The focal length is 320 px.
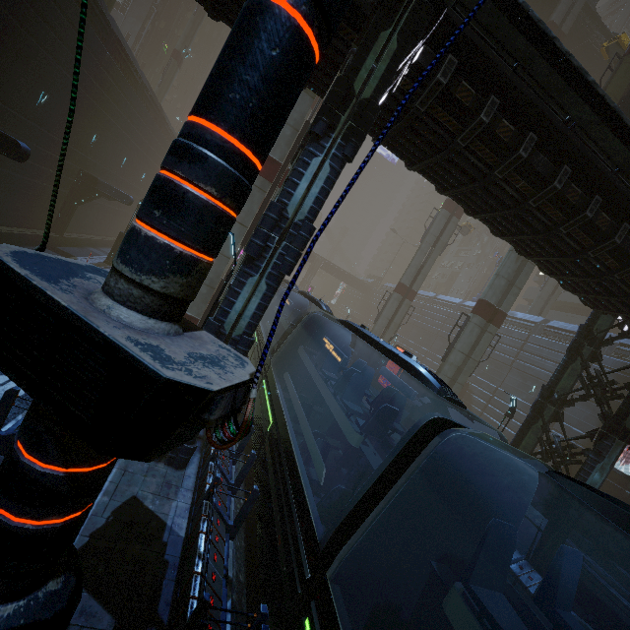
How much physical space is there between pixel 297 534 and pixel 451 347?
1771cm

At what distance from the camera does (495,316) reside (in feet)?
66.8

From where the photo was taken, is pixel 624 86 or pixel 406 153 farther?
pixel 624 86

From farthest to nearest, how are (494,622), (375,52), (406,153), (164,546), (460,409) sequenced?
(460,409) → (406,153) → (375,52) → (164,546) → (494,622)

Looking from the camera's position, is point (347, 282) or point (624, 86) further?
point (347, 282)

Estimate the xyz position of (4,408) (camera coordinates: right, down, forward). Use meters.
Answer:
(-5.55, 1.66, 5.62)

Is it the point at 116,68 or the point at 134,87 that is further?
the point at 134,87

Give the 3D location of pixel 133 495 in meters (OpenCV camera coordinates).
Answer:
(-3.69, 3.67, 6.39)

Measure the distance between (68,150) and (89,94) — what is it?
361 cm

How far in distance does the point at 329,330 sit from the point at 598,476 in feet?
36.1

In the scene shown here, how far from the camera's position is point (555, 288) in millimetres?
34375

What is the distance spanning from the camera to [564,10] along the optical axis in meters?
28.5

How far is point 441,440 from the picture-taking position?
13.8ft

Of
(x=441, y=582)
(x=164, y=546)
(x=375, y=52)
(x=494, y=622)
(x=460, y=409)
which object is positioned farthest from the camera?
(x=460, y=409)

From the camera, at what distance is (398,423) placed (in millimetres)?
7777

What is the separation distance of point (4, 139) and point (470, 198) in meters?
16.2

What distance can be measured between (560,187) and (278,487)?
995cm

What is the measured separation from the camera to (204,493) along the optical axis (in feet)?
21.2

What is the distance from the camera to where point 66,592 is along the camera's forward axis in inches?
47.1

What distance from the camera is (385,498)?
4270 millimetres

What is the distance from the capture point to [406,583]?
4520 millimetres

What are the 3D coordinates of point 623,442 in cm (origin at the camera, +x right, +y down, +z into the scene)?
(1095, 452, 1118)

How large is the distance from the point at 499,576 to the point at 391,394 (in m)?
4.90
